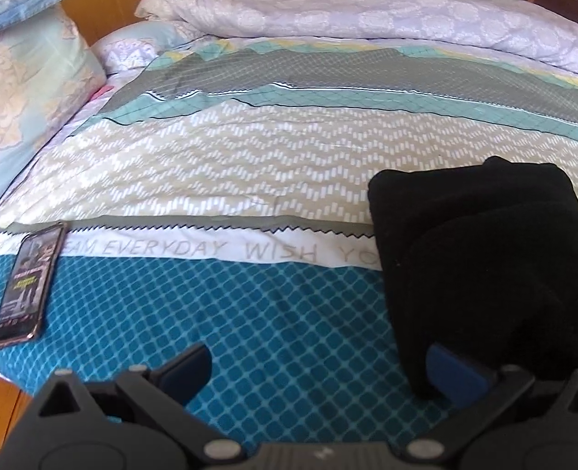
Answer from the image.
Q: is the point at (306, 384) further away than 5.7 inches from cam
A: yes
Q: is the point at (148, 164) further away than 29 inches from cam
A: no
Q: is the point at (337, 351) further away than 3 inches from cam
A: yes
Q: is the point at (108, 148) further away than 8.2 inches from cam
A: yes
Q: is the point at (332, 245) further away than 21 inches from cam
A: no
